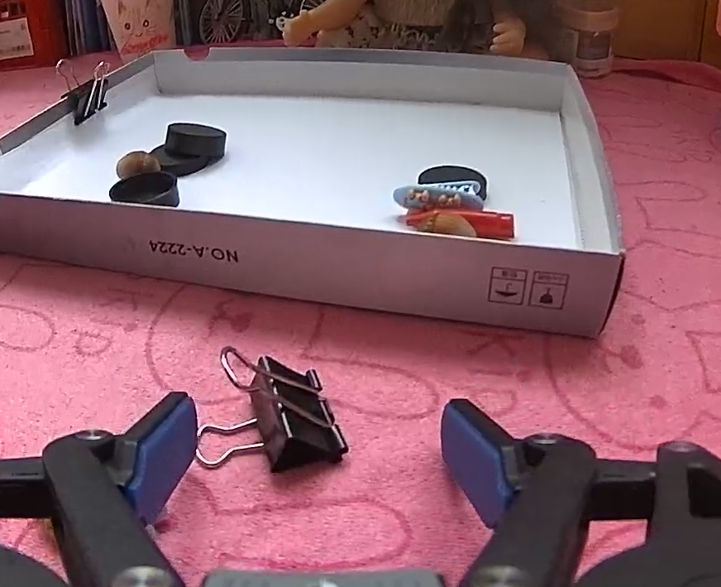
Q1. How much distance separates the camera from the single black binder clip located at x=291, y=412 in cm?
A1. roughly 17.0 centimetres

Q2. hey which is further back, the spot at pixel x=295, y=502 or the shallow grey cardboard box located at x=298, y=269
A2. the shallow grey cardboard box located at x=298, y=269

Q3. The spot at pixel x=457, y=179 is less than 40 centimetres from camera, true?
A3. yes

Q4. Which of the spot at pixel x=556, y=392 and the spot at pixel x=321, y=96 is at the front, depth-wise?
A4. the spot at pixel x=556, y=392

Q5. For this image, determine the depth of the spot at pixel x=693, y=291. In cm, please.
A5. roughly 23.0 centimetres

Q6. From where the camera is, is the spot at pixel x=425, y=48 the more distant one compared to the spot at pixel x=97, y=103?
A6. yes

